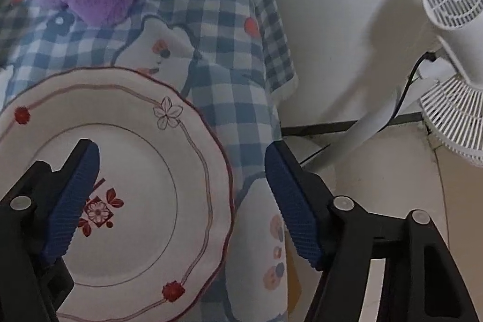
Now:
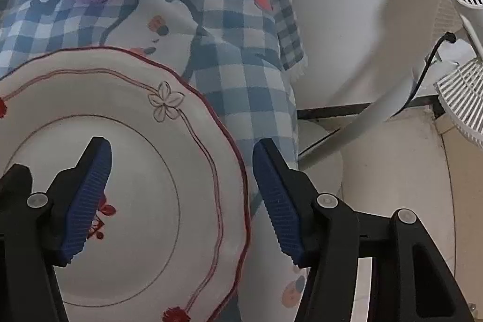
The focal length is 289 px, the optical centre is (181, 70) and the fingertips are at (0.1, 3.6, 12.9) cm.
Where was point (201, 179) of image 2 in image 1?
[195, 176]
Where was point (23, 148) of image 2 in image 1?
[44, 149]
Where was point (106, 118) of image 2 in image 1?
[116, 126]
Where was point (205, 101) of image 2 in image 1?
[200, 114]
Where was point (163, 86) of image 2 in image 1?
[166, 101]
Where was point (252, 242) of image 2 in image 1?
[236, 228]
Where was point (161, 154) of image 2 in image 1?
[162, 156]
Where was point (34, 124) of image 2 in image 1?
[55, 130]
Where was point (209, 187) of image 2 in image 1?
[202, 182]
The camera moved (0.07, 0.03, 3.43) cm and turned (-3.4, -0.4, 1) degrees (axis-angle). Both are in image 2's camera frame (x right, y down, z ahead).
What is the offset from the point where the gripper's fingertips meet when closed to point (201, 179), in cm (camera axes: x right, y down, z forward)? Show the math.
Same point in image 1: (195, 176)
Lens distortion: small
With the camera's turn undone = (195, 176) rotated by (3.4, 0.4, -1) degrees = (198, 157)
Parallax in y = 157 − 179 = -22 px
Pixels from centre = 157 − 70 = 87 px
Depth = (focal length × move down − pixels from centre × move ahead) ÷ parallax = (289 × 0.03 − 87 × 3.43) ÷ (-22) = (8.67 − 298.41) ÷ (-22) = -289.74 ÷ (-22) = 13.2 cm
Right of the camera ≈ 1.0 cm
Down from the camera ≈ 5.2 cm
Offset = (right, down, depth) − fingertips = (1.0, 5.2, 13.2) − (0.1, 3.6, 12.9) = (0.9, 1.6, 0.3) cm
Between the fingers? maybe
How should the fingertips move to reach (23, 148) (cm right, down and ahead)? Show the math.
Same point in image 1: (44, 149)
Lens distortion: too large to triangulate
Depth by eye ≈ 15.8 cm
Right of the camera ≈ -10.0 cm
Down from the camera ≈ 4.9 cm
Offset = (right, down, depth) − fingertips = (-10.0, 4.9, 15.8) − (0.1, 3.6, 12.9) = (-10.1, 1.3, 2.9) cm
Between the fingers? no
